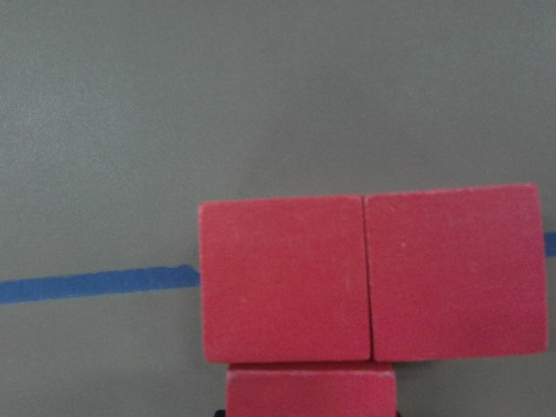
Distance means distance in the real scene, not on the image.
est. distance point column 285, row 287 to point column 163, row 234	75mm
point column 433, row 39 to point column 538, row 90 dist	49mm
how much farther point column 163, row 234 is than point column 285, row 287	53mm
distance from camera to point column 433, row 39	172mm
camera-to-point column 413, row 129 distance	172mm
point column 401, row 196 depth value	122mm
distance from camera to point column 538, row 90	170mm
